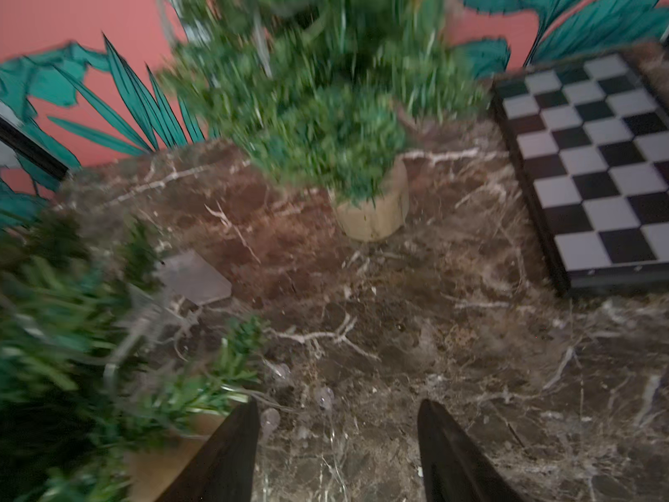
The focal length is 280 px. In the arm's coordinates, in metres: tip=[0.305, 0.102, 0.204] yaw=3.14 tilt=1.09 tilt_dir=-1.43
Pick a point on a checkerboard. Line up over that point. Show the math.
Checkerboard: at (634, 208)
Going straight down, the gripper lands at: (393, 449)
Gap right in the picture ≈ 0.235 m
Gap up in the picture ≈ 0.165 m
Picture right, in the arm's axes = (cos(yaw), sin(yaw)) = (cos(3.14), sin(3.14)) = (-1.000, 0.002)
Picture up, in the arm's axes = (-sin(yaw), cos(yaw)) = (-0.002, -1.000)
Move = gap right × picture right + gap up × picture up = 0.235 × (-1.000, 0.002) + 0.165 × (-0.002, -1.000) = (-0.235, -0.165) m
Target = tip + move = (0.305, 0.102) + (-0.235, -0.165) = (0.070, -0.063) m
Length of the move = √((-0.235)² + (-0.165)²) = 0.287 m
Lined up to begin with (within 0.02 m)? 0.287 ≥ 0.02, so no
